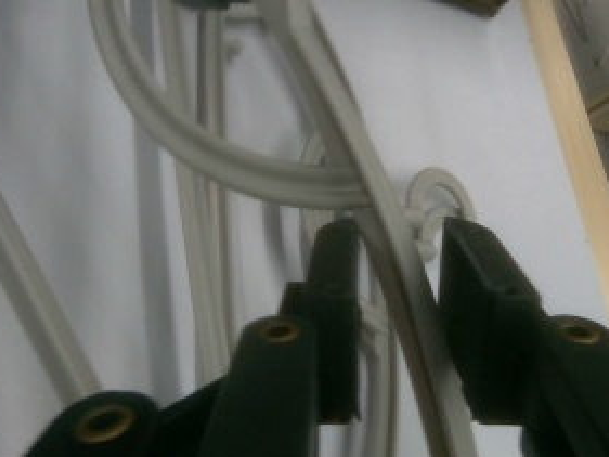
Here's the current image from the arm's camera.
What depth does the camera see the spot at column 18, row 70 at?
I'd estimate 23.2 cm.
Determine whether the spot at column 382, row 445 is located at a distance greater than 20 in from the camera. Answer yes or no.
no
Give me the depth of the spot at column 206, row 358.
Its depth is about 21.5 cm.
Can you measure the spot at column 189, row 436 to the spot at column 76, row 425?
Best guess: 1.4 cm.
